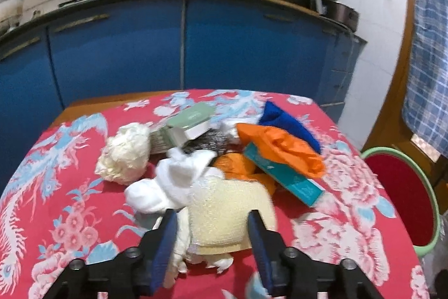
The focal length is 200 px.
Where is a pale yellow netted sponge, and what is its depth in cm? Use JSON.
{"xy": [221, 204], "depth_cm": 12.6}
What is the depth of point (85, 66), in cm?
40.3
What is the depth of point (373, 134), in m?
1.068
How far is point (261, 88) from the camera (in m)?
0.759
